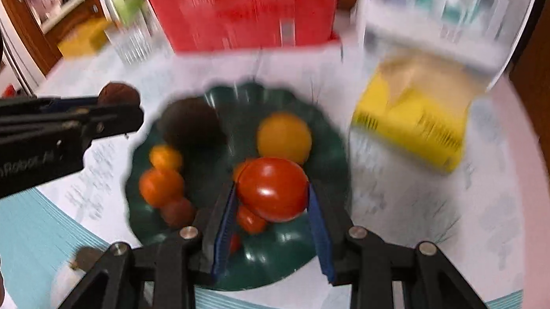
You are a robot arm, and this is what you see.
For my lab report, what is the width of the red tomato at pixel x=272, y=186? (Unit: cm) around 3.3 cm
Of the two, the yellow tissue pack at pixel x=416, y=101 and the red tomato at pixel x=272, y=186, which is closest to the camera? the red tomato
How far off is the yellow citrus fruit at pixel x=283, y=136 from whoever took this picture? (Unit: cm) around 22.0 cm
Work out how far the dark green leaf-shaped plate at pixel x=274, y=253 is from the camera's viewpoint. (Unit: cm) around 19.1 cm
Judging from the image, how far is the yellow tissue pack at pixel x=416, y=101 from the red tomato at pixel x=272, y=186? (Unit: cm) around 19.2 cm
